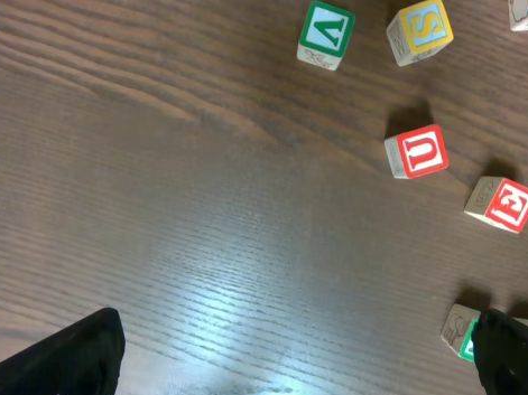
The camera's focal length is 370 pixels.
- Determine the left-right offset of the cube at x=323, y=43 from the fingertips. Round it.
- 2cm right
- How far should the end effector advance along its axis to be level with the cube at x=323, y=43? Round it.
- ~18cm
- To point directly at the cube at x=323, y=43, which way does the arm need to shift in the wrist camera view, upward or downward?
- up
